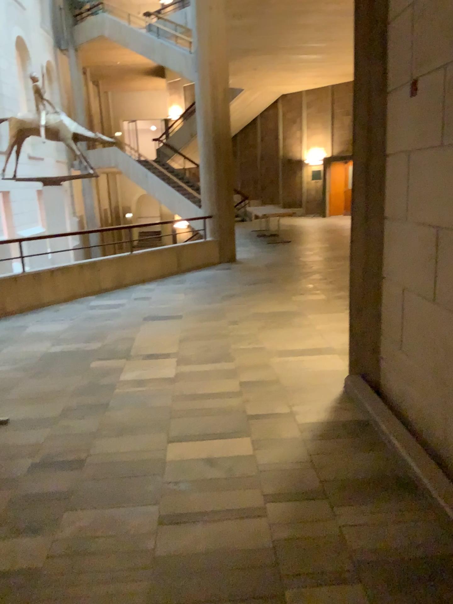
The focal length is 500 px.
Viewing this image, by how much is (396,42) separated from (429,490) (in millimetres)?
2477

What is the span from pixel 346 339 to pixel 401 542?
251cm

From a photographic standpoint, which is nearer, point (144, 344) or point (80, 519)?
point (80, 519)

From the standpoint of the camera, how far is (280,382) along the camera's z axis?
12.4 ft

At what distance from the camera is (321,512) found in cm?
230

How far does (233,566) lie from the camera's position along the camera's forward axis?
6.56ft

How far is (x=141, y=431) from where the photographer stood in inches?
123

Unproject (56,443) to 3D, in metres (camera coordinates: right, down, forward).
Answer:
(-1.03, 0.86, 3.01)

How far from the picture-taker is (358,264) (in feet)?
11.6

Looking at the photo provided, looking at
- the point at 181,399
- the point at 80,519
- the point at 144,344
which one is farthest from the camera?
the point at 144,344

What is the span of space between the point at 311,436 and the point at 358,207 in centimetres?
157

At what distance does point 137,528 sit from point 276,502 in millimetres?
656

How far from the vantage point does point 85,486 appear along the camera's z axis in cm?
258

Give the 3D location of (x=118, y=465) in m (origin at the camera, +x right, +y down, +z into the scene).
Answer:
(-0.60, 0.91, 2.76)

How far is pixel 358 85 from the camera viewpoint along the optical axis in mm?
3230

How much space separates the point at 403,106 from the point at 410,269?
3.04 ft

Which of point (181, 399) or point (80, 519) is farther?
point (181, 399)

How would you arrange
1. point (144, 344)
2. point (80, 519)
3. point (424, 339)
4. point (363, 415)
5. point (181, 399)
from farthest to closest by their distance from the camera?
point (144, 344)
point (181, 399)
point (363, 415)
point (424, 339)
point (80, 519)

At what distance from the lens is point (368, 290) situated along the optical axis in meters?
3.52

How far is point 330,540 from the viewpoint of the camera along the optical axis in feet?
6.94

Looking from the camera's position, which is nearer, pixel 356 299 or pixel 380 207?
pixel 380 207

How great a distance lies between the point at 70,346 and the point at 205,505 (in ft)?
9.37

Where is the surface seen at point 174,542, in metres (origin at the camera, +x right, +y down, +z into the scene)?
(-0.23, 1.04, 2.15)
